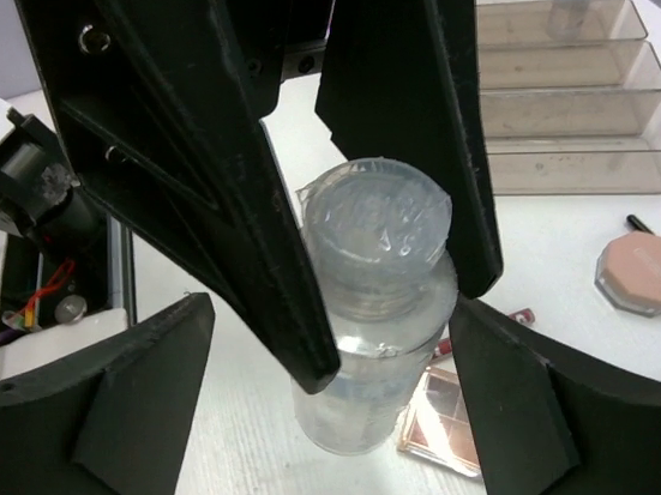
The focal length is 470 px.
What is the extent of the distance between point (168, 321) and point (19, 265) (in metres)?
0.462

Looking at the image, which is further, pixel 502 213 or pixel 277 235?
pixel 502 213

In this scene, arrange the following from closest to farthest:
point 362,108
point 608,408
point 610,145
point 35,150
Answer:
1. point 608,408
2. point 362,108
3. point 35,150
4. point 610,145

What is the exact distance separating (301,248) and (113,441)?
53mm

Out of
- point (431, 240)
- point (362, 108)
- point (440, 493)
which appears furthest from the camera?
point (440, 493)

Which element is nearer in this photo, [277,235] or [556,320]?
[277,235]

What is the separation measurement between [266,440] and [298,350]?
30.6 cm

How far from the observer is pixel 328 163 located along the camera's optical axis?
514mm

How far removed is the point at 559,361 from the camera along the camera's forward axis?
0.293 feet

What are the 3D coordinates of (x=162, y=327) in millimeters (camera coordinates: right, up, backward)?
(-41, -20, -116)

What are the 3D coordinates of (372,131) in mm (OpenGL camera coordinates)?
(11, 32, -129)

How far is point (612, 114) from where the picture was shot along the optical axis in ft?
1.527

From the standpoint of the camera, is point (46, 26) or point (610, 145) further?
point (610, 145)

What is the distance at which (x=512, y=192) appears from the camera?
0.462 m

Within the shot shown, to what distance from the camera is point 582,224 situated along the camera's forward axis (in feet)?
1.436

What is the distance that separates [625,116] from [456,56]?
0.462 meters

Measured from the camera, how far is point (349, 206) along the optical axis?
9.4 centimetres

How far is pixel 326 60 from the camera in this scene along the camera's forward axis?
136 mm

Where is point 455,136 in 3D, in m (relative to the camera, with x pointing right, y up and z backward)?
(0.028, 0.025, -0.104)

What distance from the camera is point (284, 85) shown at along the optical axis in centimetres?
59.7

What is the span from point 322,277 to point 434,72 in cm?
5.1

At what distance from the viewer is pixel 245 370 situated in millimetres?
398

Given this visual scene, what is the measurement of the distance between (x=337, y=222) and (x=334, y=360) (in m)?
0.027
